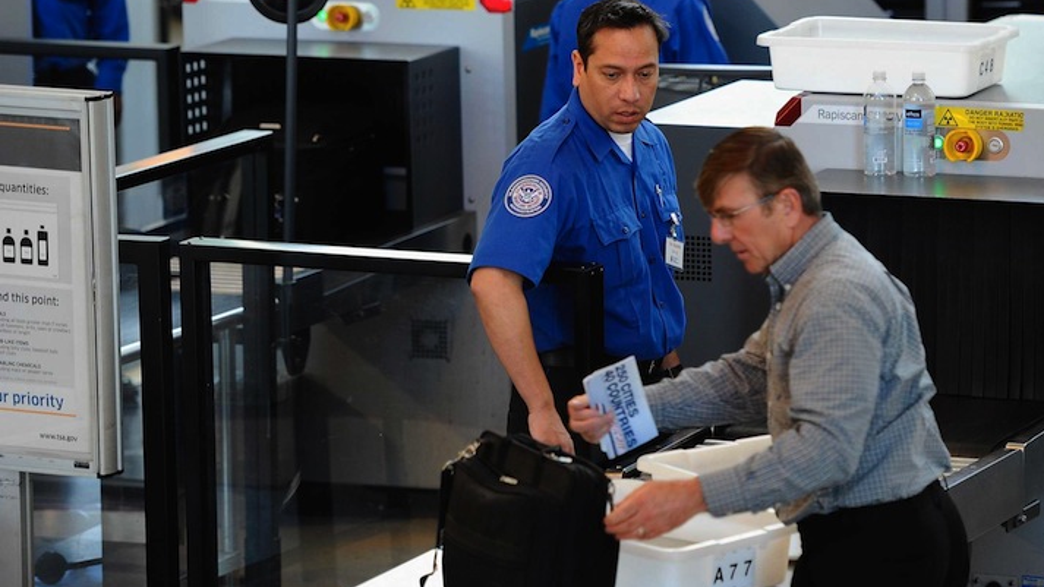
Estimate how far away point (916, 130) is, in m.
7.719
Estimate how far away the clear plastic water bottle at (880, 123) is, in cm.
780.3
